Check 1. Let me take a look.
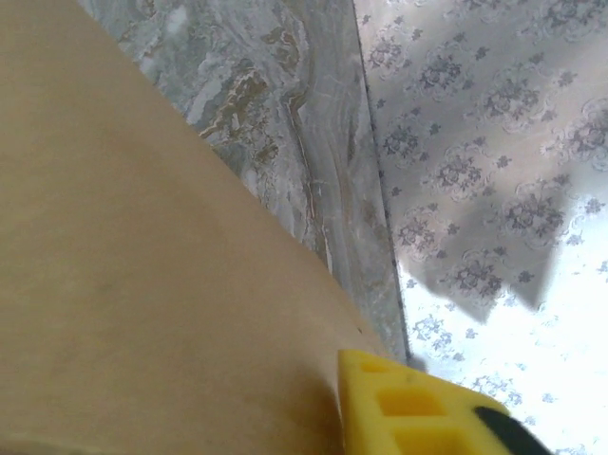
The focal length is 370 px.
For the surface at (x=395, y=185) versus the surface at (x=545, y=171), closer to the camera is the surface at (x=545, y=171).
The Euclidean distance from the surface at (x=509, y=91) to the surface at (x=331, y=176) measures 7.7 inches.
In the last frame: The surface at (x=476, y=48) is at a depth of 15.1 inches.
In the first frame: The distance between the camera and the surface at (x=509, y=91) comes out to 14.3 inches.
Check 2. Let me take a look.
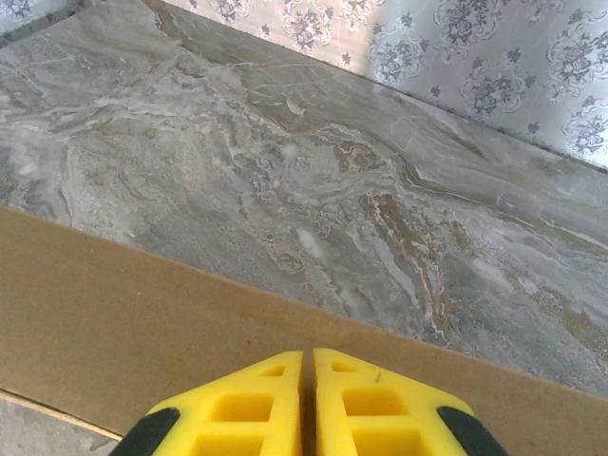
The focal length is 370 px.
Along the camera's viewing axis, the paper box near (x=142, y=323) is 4.6 inches out.
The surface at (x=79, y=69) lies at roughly 16.5 inches from the camera.
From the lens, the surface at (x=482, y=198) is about 14.3 inches away.
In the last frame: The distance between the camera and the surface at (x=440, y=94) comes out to 17.2 inches.
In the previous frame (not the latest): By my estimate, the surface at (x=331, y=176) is 16.3 inches from the camera.
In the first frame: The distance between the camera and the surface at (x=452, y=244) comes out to 16.3 inches.
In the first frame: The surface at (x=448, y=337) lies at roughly 16.7 inches from the camera.
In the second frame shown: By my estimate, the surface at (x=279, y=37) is 19.0 inches from the camera.
